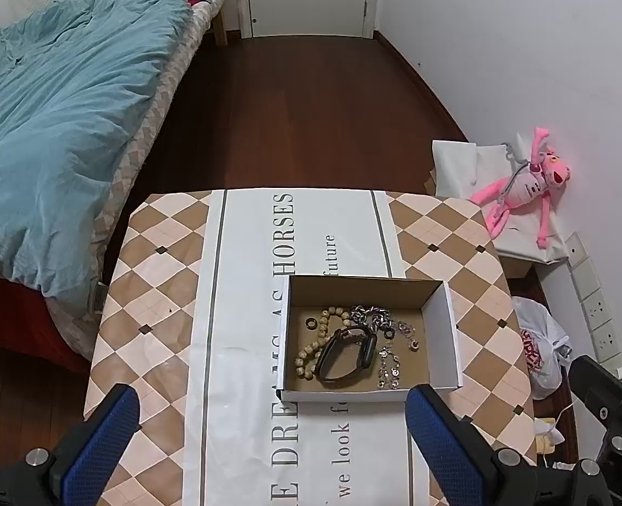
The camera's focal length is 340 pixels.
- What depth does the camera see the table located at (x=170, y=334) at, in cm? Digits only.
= 36.4
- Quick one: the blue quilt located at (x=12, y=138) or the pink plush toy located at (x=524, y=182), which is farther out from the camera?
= pink plush toy
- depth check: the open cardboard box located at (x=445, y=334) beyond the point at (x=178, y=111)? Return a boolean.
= false
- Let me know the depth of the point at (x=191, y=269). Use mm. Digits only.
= 418
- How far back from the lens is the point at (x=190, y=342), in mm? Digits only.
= 362
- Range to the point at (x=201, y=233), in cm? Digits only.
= 45.2
